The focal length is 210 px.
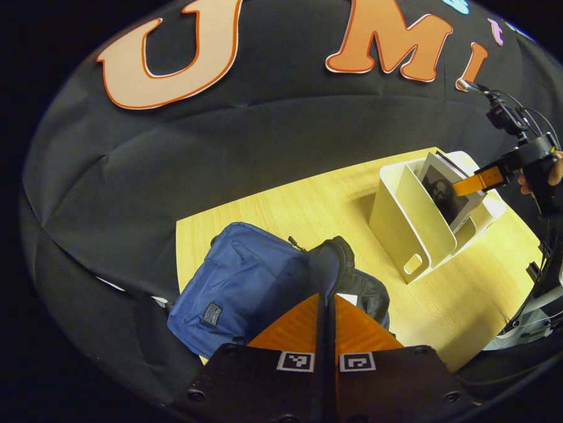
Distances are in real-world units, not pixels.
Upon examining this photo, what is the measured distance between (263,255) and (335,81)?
45.9cm

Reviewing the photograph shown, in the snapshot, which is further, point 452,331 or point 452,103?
point 452,103

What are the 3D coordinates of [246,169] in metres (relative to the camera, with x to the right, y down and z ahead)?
(-0.099, -0.131, 0.548)

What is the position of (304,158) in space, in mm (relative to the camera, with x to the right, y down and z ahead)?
(64, -176, 573)

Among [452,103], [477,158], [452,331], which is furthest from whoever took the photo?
[477,158]

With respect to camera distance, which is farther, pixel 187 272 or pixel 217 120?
pixel 187 272

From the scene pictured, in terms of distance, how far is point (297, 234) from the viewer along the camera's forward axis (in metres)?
0.54

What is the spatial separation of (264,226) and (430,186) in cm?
44.9

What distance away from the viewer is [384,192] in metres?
0.39

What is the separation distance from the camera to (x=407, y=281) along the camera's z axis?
1.252 feet

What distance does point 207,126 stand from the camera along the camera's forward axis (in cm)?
40.0

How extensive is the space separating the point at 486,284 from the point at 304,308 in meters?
0.60

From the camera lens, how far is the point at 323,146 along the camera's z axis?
549mm

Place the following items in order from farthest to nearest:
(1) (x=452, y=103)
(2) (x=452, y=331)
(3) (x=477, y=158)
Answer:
(3) (x=477, y=158) > (1) (x=452, y=103) > (2) (x=452, y=331)

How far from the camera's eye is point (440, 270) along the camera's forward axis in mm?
384

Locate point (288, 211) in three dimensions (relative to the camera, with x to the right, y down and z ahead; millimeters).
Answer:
(19, -1, 592)

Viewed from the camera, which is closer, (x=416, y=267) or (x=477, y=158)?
(x=416, y=267)

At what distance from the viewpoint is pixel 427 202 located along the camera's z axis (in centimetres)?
35.2

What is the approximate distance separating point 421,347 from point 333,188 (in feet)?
1.98

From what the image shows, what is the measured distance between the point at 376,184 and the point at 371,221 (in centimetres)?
18.8

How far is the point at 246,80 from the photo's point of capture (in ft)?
1.06

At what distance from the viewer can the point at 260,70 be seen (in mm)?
308

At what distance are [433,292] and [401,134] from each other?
0.59 meters
